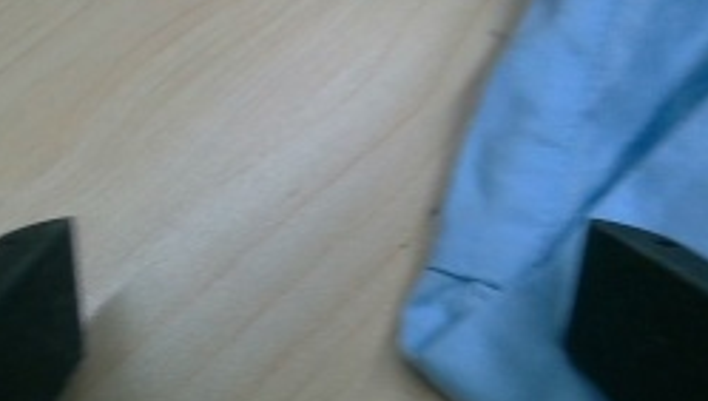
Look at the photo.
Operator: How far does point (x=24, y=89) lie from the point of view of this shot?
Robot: Approximately 12.3 cm.
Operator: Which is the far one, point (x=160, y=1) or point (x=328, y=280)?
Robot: Point (x=160, y=1).
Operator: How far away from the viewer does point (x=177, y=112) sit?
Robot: Approximately 12.4 cm.
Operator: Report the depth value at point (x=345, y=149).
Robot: Approximately 12.4 cm.
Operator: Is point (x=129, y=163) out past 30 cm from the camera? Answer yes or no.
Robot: No.
